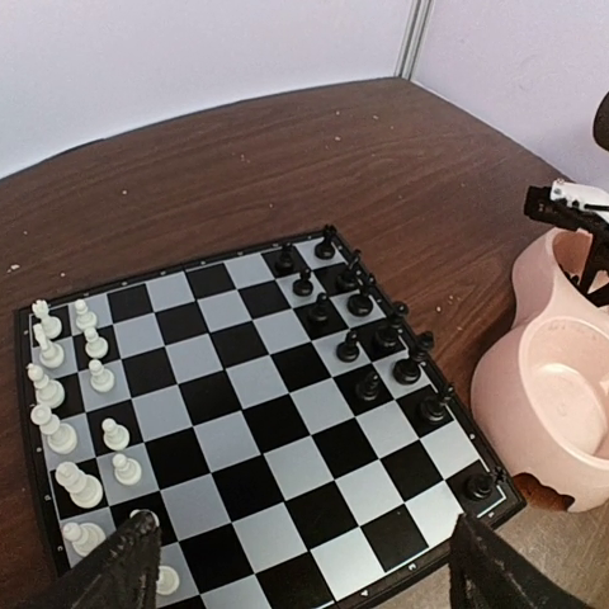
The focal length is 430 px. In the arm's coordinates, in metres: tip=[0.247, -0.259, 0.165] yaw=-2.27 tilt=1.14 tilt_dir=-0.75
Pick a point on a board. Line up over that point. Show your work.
Board: at (297, 494)
Spot straight below the gripper: (276, 584)
Gap right in the picture ≈ 0.011 m
Gap up in the picture ≈ 0.052 m
Picture right, in the arm's axes = (cos(yaw), sin(yaw)) = (cos(-2.27), sin(-2.27)) = (-0.644, -0.765)
Picture up, in the arm's axes = (-sin(yaw), cos(yaw)) = (0.765, -0.644)
Move = gap right · picture right + gap up · picture up = 0.011 · (-0.644, -0.765) + 0.052 · (0.765, -0.644) = (0.033, -0.042) m
New position = tip + move = (0.247, -0.259) + (0.033, -0.042) = (0.280, -0.301) m
Distance to move = √(0.033² + (-0.042)²) = 0.053 m
Lined up before moving (within 0.02 m)? 0.053 ≥ 0.02, so no
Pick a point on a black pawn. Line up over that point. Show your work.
Black pawn: at (348, 349)
Spot straight below the gripper: (276, 584)
Gap right in the picture ≈ 0.044 m
Gap up in the picture ≈ 0.152 m
Picture right, in the arm's axes = (cos(yaw), sin(yaw)) = (cos(-2.27), sin(-2.27)) = (-0.644, -0.765)
Picture up, in the arm's axes = (-sin(yaw), cos(yaw)) = (0.765, -0.644)
Move = gap right · picture right + gap up · picture up = 0.044 · (-0.644, -0.765) + 0.152 · (0.765, -0.644) = (0.088, -0.132) m
New position = tip + move = (0.247, -0.259) + (0.088, -0.132) = (0.335, -0.391) m
Distance to move = √(0.088² + (-0.132)²) = 0.159 m
Lined up before moving (within 0.02 m)? 0.159 ≥ 0.02, so no
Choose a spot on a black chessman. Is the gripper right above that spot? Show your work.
Black chessman: at (325, 250)
Spot straight below the gripper: (276, 584)
Gap right in the picture ≈ 0.029 m
Gap up in the picture ≈ 0.251 m
Picture right, in the arm's axes = (cos(yaw), sin(yaw)) = (cos(-2.27), sin(-2.27)) = (-0.644, -0.765)
Picture up, in the arm's axes = (-sin(yaw), cos(yaw)) = (0.765, -0.644)
Move = gap right · picture right + gap up · picture up = 0.029 · (-0.644, -0.765) + 0.251 · (0.765, -0.644) = (0.173, -0.184) m
New position = tip + move = (0.247, -0.259) + (0.173, -0.184) = (0.420, -0.443) m
Distance to move = √(0.173² + (-0.184)²) = 0.253 m
Lined up (within 0.02 m)? 0.253 ≥ 0.02, so no
